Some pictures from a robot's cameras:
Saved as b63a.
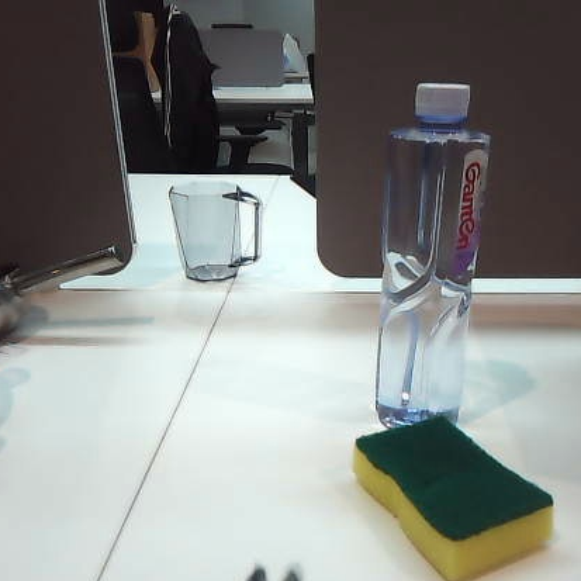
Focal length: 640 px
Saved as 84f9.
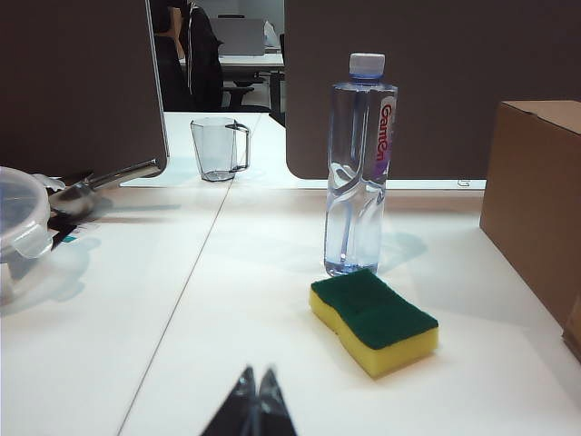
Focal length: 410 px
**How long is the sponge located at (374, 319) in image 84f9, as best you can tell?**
102 millimeters

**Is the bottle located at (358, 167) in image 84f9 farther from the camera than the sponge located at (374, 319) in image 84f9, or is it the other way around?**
the bottle

